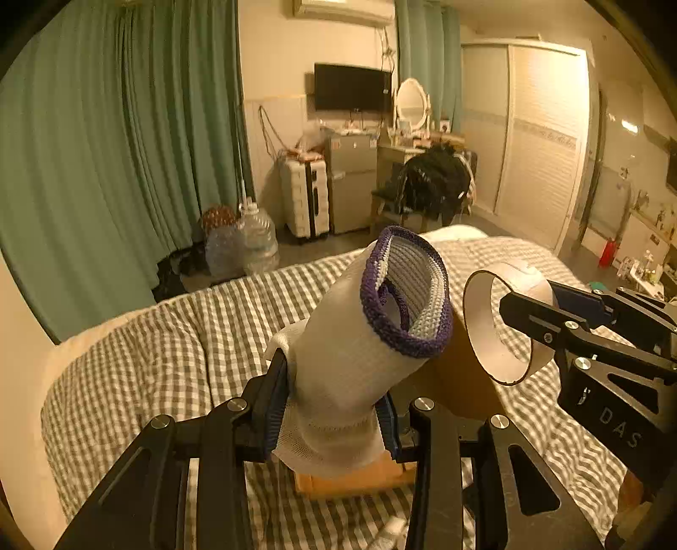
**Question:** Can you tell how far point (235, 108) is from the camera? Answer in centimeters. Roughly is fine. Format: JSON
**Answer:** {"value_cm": 156}

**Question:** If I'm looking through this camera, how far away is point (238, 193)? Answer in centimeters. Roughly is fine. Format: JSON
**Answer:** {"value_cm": 201}

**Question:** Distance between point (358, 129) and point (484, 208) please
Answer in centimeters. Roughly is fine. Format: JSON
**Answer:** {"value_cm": 163}

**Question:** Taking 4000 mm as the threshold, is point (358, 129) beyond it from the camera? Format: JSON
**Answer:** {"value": false}

